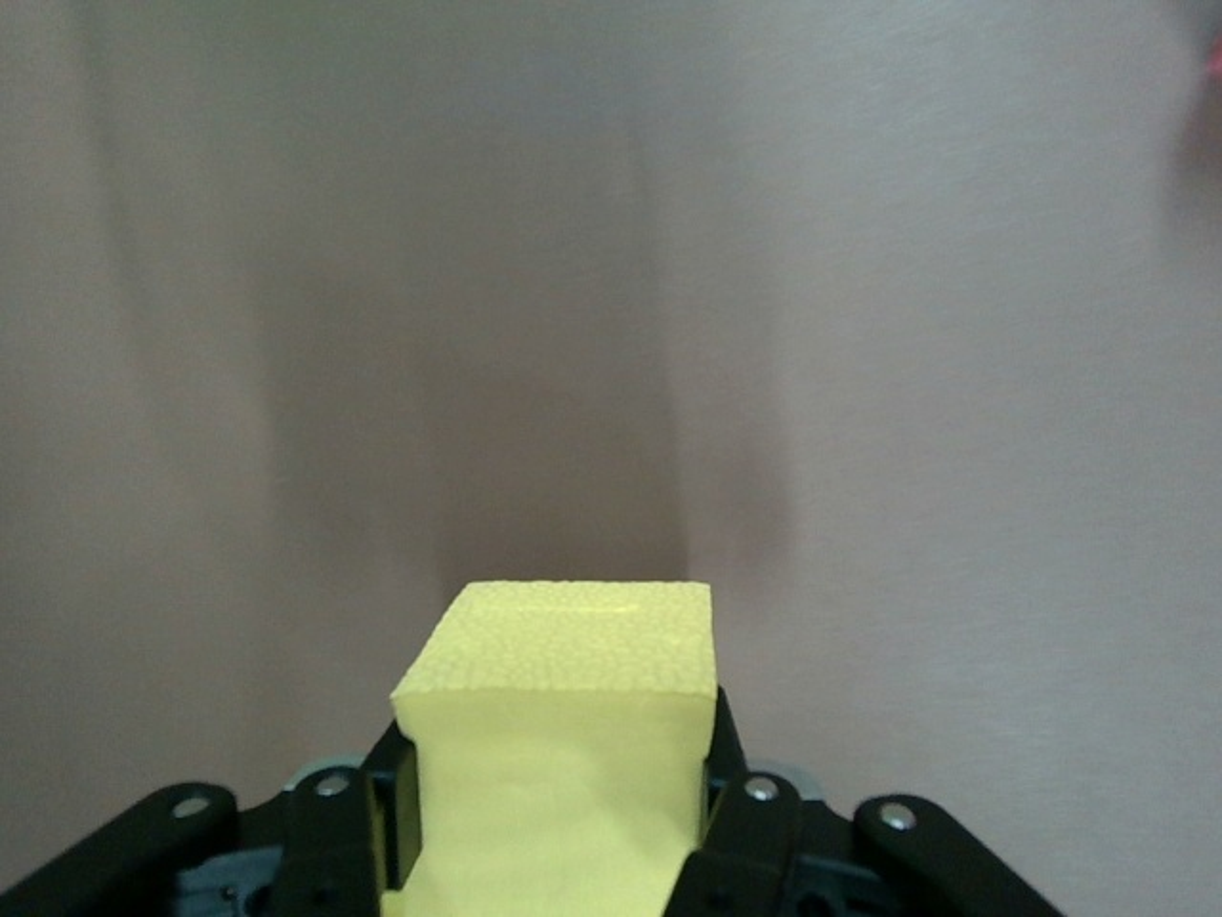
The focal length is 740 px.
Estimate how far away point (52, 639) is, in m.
0.241
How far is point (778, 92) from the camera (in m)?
0.188
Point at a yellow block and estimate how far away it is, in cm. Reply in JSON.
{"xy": [558, 702], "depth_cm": 12.4}
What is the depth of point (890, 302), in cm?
18.5
